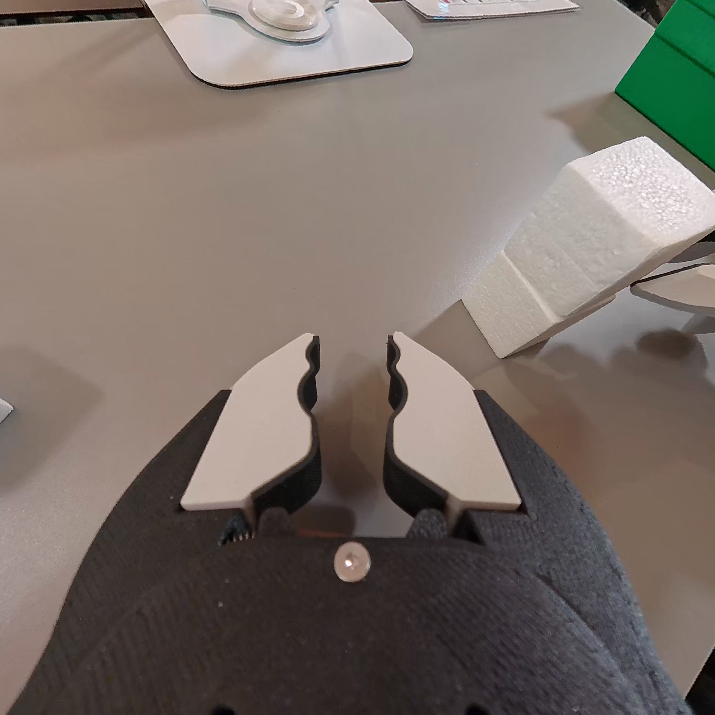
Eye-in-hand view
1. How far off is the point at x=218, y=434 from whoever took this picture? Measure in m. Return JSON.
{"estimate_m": 0.078}
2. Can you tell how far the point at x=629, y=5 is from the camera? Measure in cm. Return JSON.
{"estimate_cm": 230.0}
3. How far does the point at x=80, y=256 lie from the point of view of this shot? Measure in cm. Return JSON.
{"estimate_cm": 17.1}
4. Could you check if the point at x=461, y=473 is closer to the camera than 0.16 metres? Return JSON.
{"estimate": true}
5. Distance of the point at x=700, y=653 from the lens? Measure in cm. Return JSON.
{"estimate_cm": 14.7}
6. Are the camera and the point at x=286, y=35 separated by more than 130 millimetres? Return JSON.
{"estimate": true}
